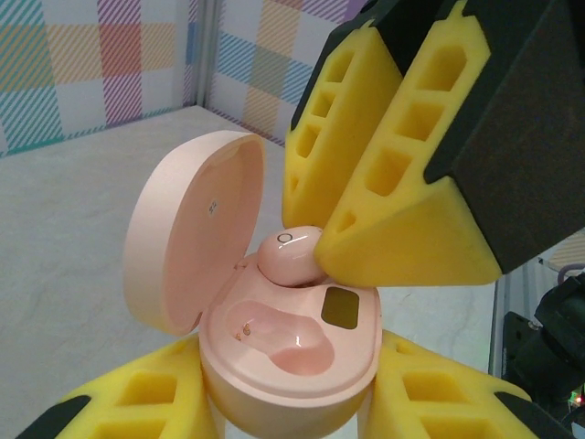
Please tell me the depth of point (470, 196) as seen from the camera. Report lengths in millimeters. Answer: Around 64 mm.
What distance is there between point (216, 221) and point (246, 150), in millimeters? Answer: Around 20 mm.
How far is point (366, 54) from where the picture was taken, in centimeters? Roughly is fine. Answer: Around 10 cm.
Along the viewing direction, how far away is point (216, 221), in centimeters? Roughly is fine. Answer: Around 9 cm.
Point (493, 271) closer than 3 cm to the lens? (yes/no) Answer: No.
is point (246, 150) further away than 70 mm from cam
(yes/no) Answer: Yes.
